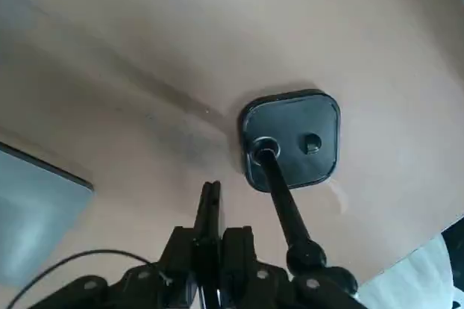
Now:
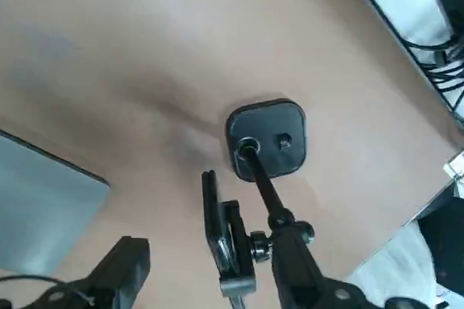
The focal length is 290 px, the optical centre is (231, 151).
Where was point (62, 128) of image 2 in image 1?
[28, 117]
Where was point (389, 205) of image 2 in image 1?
[422, 215]
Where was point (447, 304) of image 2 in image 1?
[458, 304]
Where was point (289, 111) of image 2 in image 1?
[321, 106]
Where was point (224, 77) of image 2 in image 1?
[240, 58]
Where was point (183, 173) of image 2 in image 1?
[183, 175]
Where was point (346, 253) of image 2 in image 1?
[364, 262]
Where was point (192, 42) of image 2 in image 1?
[200, 9]
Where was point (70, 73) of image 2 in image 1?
[33, 46]
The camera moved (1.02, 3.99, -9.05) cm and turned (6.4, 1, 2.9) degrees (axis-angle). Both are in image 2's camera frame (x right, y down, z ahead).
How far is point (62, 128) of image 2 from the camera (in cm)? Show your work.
In image 1: (28, 117)
Lens distortion: small
With the camera's turn undone = (28, 117) rotated by (-6.4, -1, -2.9) degrees = (21, 160)
Shift in x = 21 - 62 = -41 px
Pixels from centre = 21 - 231 = -210 px
Depth = (focal length * move right - pixels from centre * move ahead) / shift = (290 * 1.02 - (-210) * (-9.05)) / (-41) = (295.8 - 1900.5) / (-41) = -1604.7 / (-41) = 39.1 cm
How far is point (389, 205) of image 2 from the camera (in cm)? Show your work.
In image 1: (422, 215)
Lens distortion: small
With the camera's turn undone = (422, 215) rotated by (-6.4, -1, -2.9) degrees = (424, 239)
Shift in x = 424 - 389 = 35 px
Pixels from centre = 424 - 231 = 193 px
Depth = (focal length * move right - pixels from centre * move ahead) / shift = (290 * 1.02 - 193 * (-9.05)) / 35 = (295.8 - (-1746.65)) / 35 = 2042.45 / 35 = 58.4 cm
